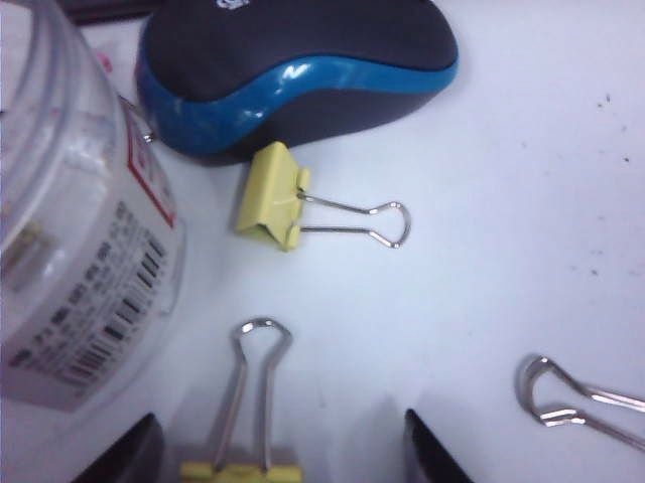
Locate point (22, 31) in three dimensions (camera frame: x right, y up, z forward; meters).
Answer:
(-0.073, 0.050, 0.109)

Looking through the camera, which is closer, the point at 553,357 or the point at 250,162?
the point at 553,357

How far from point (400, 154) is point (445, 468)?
0.311 feet

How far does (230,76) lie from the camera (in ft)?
0.388

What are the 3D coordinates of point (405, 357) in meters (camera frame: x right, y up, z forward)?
(0.020, -0.031, 0.119)

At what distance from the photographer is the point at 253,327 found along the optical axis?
0.123 metres

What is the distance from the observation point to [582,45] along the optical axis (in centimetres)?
16.6

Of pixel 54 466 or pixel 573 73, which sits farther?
pixel 573 73

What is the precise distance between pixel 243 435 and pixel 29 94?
3.34 inches

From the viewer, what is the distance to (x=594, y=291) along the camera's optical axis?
0.414ft

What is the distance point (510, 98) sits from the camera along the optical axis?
0.512ft

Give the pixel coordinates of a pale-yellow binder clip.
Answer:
[243, 469]

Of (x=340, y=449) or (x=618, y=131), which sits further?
(x=618, y=131)

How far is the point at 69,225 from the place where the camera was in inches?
3.03

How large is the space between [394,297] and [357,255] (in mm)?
16

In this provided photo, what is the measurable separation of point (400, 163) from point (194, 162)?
65 millimetres

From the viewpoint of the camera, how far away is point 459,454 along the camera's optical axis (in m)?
0.109

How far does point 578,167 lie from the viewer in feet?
0.471

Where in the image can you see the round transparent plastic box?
[71, 201]
